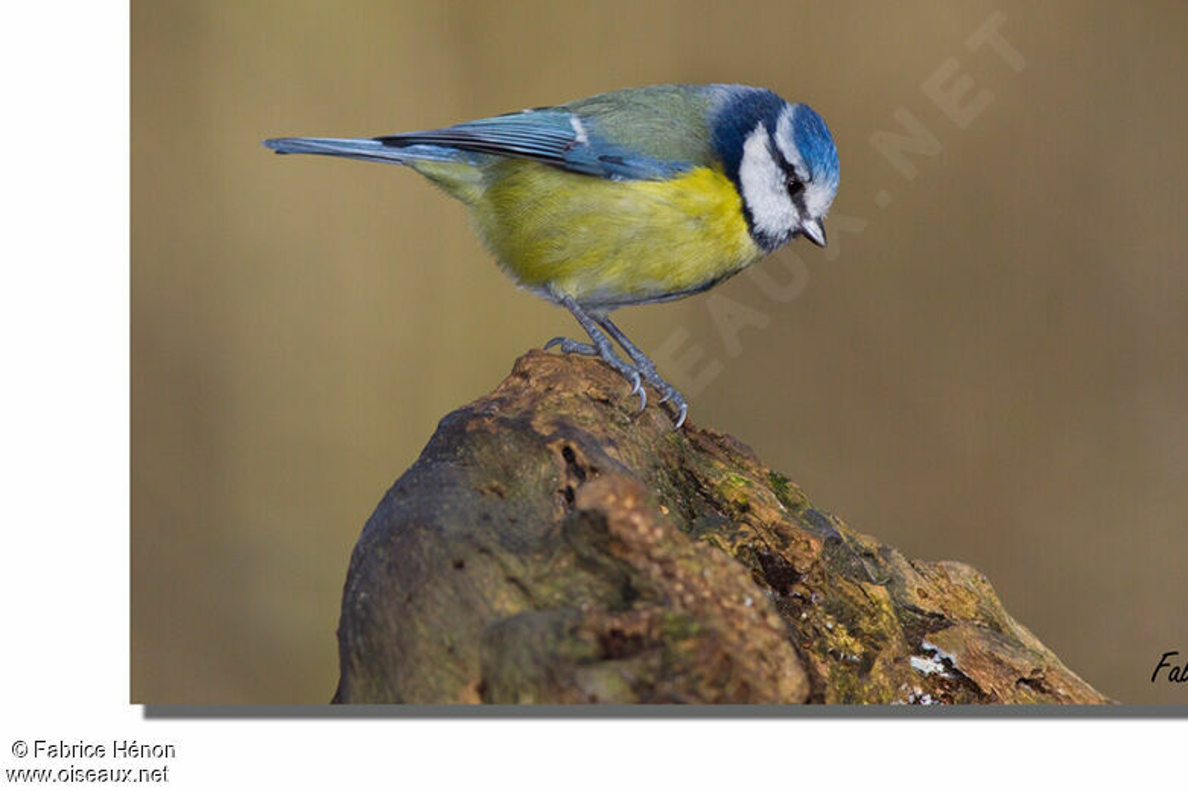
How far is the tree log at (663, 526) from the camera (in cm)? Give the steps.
Edges: (333, 699), (1108, 703)
Physical size ≈ 15.1 cm
Size in the image = √((1108 − 333)² + (703 − 699)²) = 775 px
Focal length ≈ 23160 px
Distance from the camera = focal length × physical size ÷ size in the image = 23160 × 15.1 ÷ 775 = 451.2 cm
